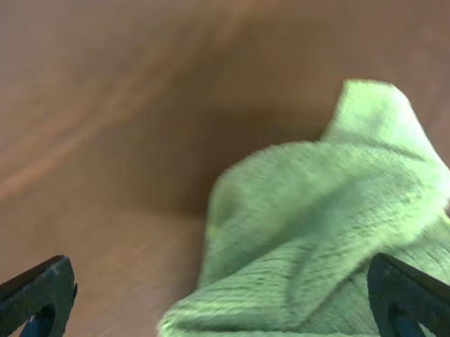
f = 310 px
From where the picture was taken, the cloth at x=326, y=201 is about 176 mm away.
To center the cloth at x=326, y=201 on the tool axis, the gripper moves 63 mm right and 20 mm down.
